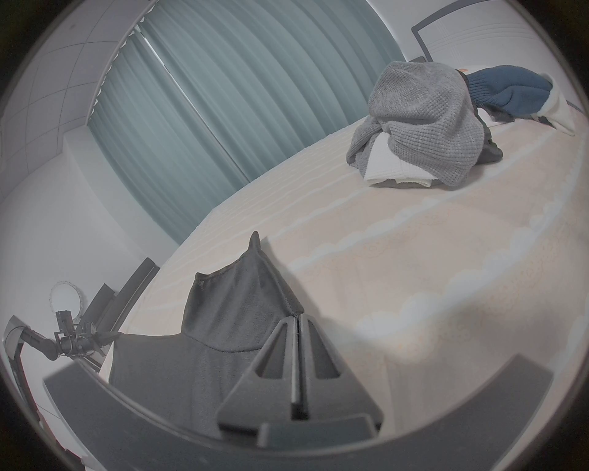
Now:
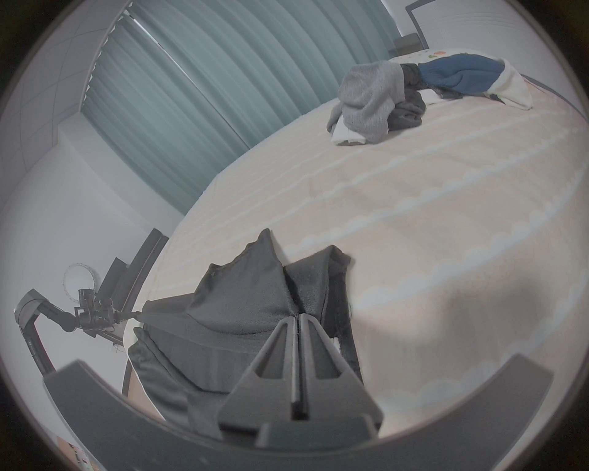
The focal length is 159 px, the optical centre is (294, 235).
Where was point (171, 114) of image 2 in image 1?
[171, 141]
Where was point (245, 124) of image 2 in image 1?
[246, 156]
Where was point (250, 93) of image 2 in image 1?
[252, 124]
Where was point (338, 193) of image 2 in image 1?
[419, 331]
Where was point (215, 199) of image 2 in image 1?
[200, 243]
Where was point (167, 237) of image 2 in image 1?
[159, 267]
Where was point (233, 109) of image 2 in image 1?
[234, 140]
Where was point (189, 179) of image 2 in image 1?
[186, 210]
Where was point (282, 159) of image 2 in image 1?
[282, 203]
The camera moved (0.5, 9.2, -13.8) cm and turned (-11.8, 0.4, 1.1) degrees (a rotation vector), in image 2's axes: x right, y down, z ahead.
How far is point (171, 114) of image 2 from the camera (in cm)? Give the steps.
In image 1: (171, 141)
Lens distortion: too large to triangulate
Depth ~ 111.4 cm
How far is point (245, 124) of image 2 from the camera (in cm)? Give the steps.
In image 1: (246, 156)
Lens distortion: too large to triangulate
Depth ~ 124.3 cm
